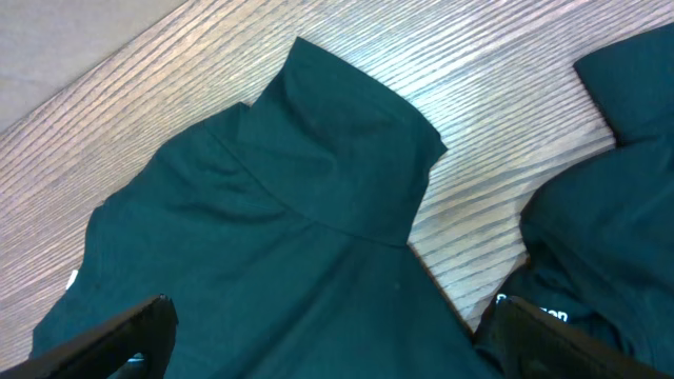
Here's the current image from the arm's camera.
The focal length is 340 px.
### The black garment at pixel (597, 216) right of the gripper?
yes

### Would the gripper still be short of the black garment at pixel (597, 216) after advancing 7 cm in the direction it points?
yes

